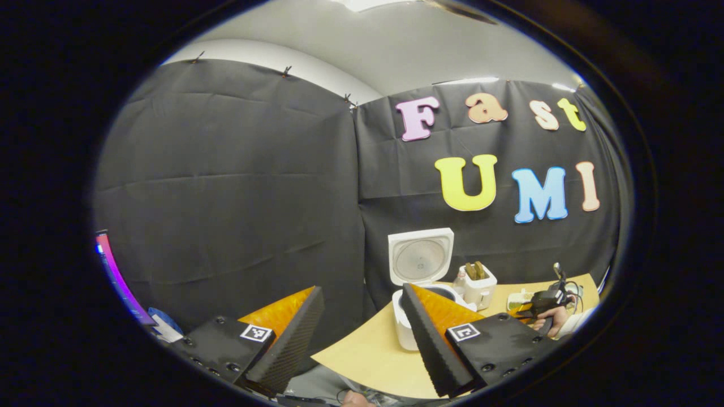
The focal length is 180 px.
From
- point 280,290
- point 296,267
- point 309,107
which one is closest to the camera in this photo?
point 280,290

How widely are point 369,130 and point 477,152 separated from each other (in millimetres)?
832

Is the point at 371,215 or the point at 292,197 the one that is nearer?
the point at 292,197

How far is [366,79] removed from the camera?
8.626 ft

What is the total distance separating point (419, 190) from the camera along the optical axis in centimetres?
108.2

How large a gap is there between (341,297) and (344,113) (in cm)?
155.2

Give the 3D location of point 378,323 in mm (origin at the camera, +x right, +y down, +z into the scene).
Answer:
(71, 594, 642)

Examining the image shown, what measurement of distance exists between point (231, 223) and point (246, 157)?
1.101ft

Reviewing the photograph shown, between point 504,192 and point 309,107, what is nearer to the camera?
point 504,192

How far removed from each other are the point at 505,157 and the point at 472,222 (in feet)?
1.583

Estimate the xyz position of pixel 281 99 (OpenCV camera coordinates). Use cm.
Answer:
(-47.7, -71.8, 82.4)

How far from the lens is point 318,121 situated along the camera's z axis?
1066 millimetres

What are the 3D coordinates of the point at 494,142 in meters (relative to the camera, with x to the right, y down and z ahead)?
(0.775, -0.420, 0.786)

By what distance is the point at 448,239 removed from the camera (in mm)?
659

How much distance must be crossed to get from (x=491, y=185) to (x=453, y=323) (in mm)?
1016

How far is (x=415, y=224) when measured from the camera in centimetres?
109.7

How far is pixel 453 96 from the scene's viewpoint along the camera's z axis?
89.8 cm

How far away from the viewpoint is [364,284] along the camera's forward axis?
1.245 m

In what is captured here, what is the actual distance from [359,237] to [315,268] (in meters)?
0.424

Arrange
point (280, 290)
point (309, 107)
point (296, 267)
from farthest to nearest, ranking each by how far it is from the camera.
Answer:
point (309, 107), point (296, 267), point (280, 290)

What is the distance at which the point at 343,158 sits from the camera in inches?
48.10

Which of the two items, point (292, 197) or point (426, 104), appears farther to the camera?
point (426, 104)

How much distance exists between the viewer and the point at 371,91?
9.538ft
